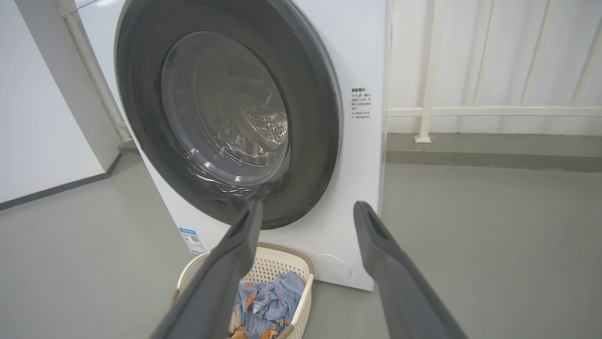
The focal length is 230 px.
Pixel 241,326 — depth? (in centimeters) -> Around 47.9 cm.
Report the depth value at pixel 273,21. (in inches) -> It's 11.3 in away.
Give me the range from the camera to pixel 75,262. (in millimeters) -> I'd say 784 mm.
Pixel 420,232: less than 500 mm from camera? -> nope
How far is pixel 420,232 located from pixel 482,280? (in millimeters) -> They're about 198 mm apart.
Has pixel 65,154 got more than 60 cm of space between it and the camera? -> yep
